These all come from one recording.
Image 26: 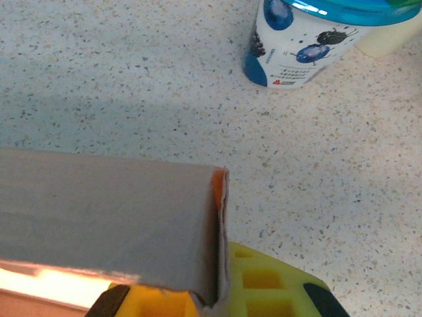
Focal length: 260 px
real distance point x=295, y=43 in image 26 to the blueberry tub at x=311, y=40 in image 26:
0.9 cm.
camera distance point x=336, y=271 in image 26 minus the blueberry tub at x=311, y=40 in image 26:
3.1 cm.
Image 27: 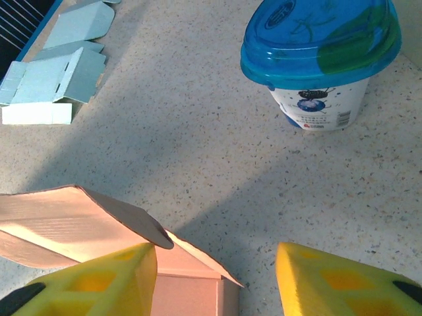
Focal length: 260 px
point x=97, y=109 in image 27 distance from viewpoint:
41.3 cm.
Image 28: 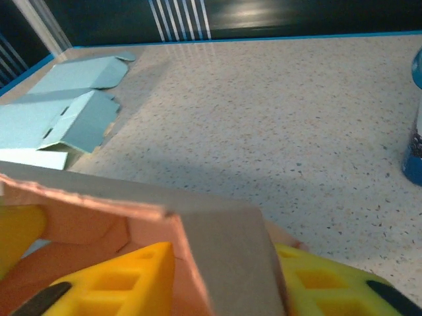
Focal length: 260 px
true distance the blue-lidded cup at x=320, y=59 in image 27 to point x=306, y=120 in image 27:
7.8 cm.
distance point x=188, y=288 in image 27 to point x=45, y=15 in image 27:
80.9 cm.
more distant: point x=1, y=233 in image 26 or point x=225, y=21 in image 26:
Point x=225, y=21 in image 26.
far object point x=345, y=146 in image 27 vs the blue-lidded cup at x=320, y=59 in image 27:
Point x=345, y=146 in image 27.
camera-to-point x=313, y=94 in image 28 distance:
30.5 cm.
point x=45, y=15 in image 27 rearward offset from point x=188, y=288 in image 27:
45.3 cm.
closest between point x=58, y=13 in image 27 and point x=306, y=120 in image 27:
Point x=306, y=120 in image 27.
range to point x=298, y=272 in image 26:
6.8 cm.
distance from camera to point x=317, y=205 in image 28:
21.1 cm.
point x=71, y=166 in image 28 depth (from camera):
31.9 cm.
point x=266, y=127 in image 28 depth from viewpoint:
28.5 cm.
